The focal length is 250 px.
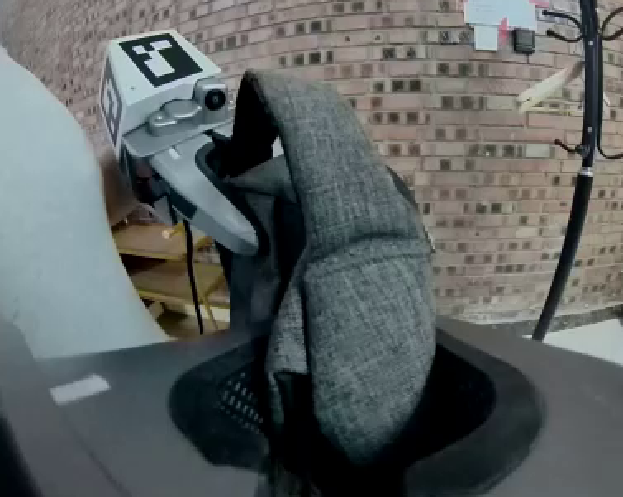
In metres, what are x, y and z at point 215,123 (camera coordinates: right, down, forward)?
(-0.083, -0.099, 0.189)

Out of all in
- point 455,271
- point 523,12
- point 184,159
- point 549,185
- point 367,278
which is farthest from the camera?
point 455,271

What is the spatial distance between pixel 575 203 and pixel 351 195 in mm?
832

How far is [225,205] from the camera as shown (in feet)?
0.458

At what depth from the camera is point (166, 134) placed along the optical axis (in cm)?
16.4

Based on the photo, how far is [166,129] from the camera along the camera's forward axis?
0.530 feet

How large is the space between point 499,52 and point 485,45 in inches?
2.48

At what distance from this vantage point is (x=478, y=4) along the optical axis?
47.4cm

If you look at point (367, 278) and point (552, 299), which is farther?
point (552, 299)

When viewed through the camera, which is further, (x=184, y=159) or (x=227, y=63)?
(x=227, y=63)

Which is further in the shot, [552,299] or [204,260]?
[204,260]

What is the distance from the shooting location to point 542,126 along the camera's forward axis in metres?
0.609

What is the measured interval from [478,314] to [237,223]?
4.438ft

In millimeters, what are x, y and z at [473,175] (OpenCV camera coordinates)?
(618, -262, 797)

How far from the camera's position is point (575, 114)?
532mm

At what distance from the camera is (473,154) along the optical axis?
2.488ft

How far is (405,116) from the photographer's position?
77.1 cm

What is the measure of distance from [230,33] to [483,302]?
1692 millimetres

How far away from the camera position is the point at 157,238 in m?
1.144

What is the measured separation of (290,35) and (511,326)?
1.735 metres

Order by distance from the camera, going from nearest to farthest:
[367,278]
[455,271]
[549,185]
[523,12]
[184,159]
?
[367,278]
[184,159]
[523,12]
[549,185]
[455,271]

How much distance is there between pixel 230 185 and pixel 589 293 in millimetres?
1693

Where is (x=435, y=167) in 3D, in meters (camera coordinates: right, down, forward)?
(0.466, -0.298, 0.829)
